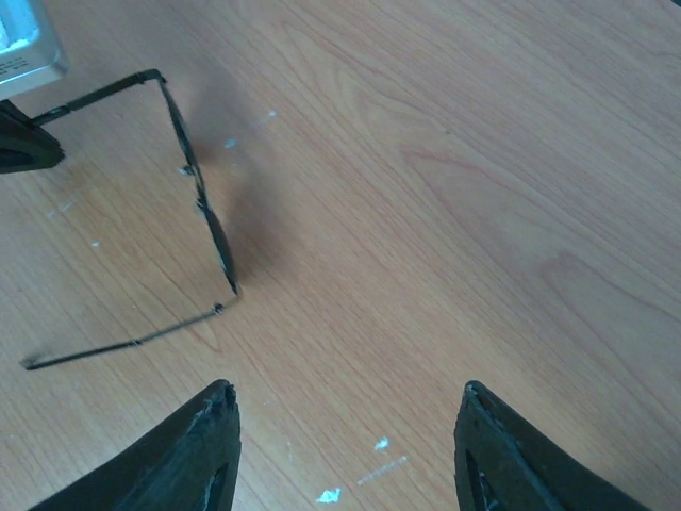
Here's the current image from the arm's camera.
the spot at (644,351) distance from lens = 22.6 cm
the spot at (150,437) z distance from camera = 6.7 cm
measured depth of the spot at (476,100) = 27.1 cm
